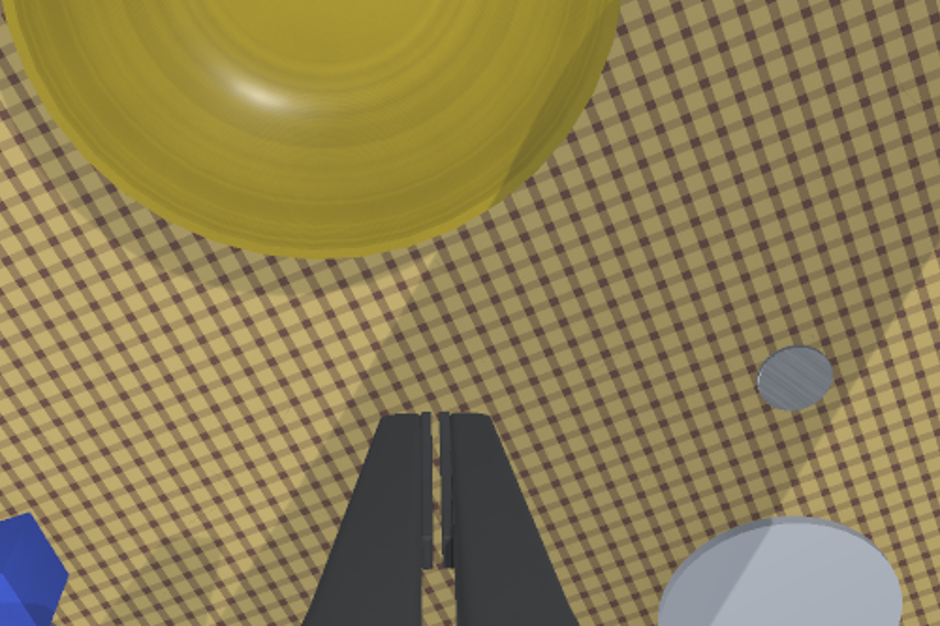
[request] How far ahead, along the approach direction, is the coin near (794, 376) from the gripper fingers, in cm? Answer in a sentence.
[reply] The coin near (794, 376) lies ahead of the gripper tips, along the gripper axis, by 20 cm.
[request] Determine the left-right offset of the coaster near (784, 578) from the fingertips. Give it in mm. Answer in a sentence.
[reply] The horizontal offset in the image from the tool tip to the coaster near (784, 578) is 133 mm right.
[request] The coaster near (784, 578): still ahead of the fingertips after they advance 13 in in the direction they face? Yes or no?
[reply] no
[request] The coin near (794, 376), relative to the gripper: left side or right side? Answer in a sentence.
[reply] Relative to the end effector, the coin near (794, 376) falls on the right.
